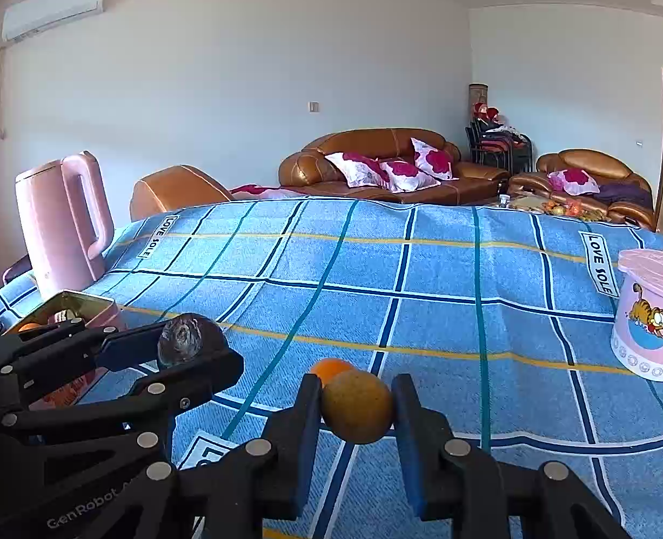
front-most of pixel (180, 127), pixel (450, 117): pixel (180, 127)
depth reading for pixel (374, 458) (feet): 0.5
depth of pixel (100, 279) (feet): 1.5
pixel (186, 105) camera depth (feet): 6.7
